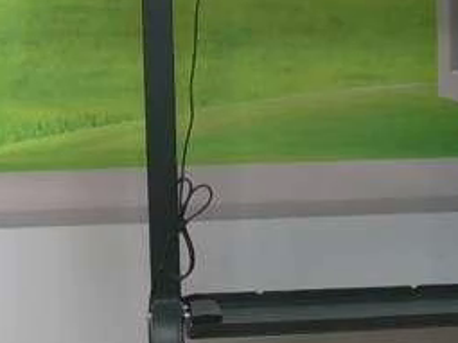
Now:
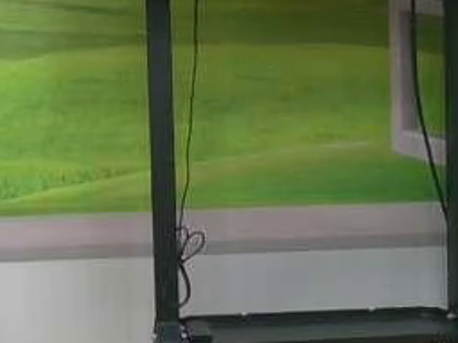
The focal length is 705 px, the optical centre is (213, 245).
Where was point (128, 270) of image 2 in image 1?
[119, 239]
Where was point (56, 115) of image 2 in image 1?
[31, 50]
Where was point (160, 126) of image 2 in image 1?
[157, 55]
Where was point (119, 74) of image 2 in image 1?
[108, 1]
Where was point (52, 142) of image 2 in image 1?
[27, 83]
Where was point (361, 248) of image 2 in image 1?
[402, 213]
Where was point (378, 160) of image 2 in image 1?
[422, 106]
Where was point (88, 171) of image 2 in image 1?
[71, 118]
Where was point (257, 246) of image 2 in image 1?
[276, 210]
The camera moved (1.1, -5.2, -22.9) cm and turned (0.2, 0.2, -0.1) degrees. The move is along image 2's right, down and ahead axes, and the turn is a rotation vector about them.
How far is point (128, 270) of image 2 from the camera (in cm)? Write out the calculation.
Same point in image 1: (119, 239)
Lens distortion: small
With the camera's turn undone = (119, 239) rotated by (-0.2, -0.2, 0.1) degrees = (117, 241)
Disparity in y = 241 - 270 = -29 px
Pixels from centre = 241 - 245 = -4 px
Depth = (focal length * move down - pixels from centre * move ahead) / disparity = (705 * (-5.2) - (-4) * (-22.9)) / (-29) = (-3666 - 91.6) / (-29) = -3757.6 / (-29) = 129.6 cm
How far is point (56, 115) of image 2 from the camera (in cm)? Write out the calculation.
Same point in image 1: (31, 50)
Lens distortion: small
With the camera's turn undone = (31, 50) rotated by (-0.2, -0.2, 0.1) degrees = (29, 52)
Disparity in y = 52 - 115 = -63 px
Pixels from centre = 52 - 245 = -193 px
Depth = (focal length * move down - pixels from centre * move ahead) / disparity = (705 * (-5.2) - (-193) * (-22.9)) / (-63) = (-3666 - 4419.7) / (-63) = -8085.7 / (-63) = 128.3 cm
